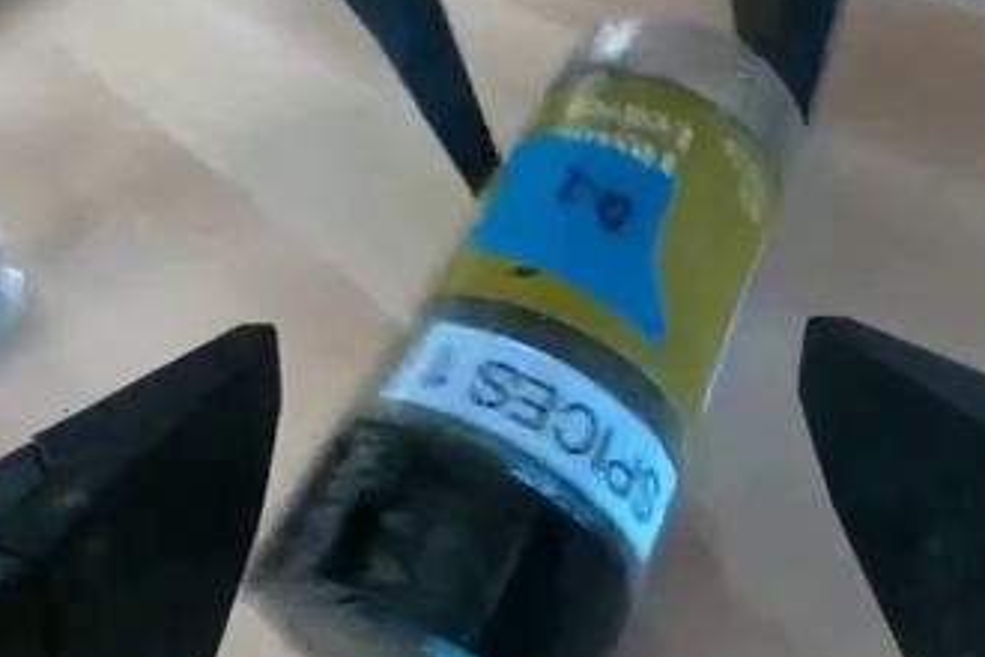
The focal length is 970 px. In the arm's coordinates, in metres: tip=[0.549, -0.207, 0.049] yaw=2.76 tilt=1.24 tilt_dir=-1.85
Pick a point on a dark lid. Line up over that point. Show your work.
Dark lid: at (437, 562)
Spot straight below the gripper: (559, 396)
Offset right in the picture ≈ -0.014 m
Offset up in the picture ≈ -0.018 m
Picture right, in the arm's axes = (cos(yaw), sin(yaw)) = (cos(2.76), sin(2.76)) = (-0.928, 0.372)
Picture up, in the arm's axes = (-sin(yaw), cos(yaw)) = (-0.372, -0.928)
Move = offset right × picture right + offset up × picture up = -0.014 × (-0.928, 0.372) + (-0.018) × (-0.372, -0.928) = (0.020, 0.011) m
New position = tip + move = (0.549, -0.207) + (0.020, 0.011) = (0.569, -0.196) m
Length of the move = √(0.020² + 0.011²) = 0.023 m
Lined up before the move (within 0.02 m)? 0.023 ≥ 0.02, so no
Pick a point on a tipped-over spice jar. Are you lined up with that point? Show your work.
Tipped-over spice jar: at (547, 332)
Spot straight below the gripper: (559, 396)
Offset right in the picture ≈ 0.000 m
Offset up in the picture ≈ 0.009 m
Picture right, in the arm's axes = (cos(yaw), sin(yaw)) = (cos(2.76), sin(2.76)) = (-0.928, 0.372)
Picture up, in the arm's axes = (-sin(yaw), cos(yaw)) = (-0.372, -0.928)
Move = offset right × picture right + offset up × picture up = 0.000 × (-0.928, 0.372) + 0.009 × (-0.372, -0.928) = (-0.003, -0.008) m
New position = tip + move = (0.549, -0.207) + (-0.003, -0.008) = (0.546, -0.215) m
Length of the move = √((-0.003)² + (-0.008)²) = 0.009 m
Lined up (within 0.02 m)? 0.009 < 0.02, so yes
